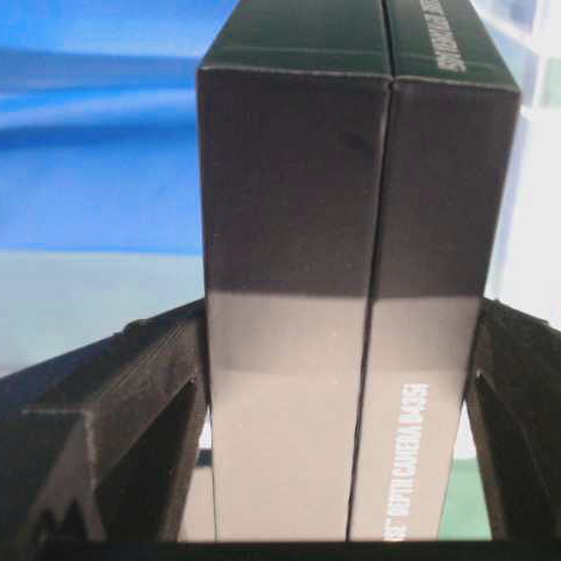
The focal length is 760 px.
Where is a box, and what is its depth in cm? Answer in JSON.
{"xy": [293, 78], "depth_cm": 10.6}
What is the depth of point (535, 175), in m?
0.239
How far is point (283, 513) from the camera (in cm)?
16.5
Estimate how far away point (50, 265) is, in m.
0.413
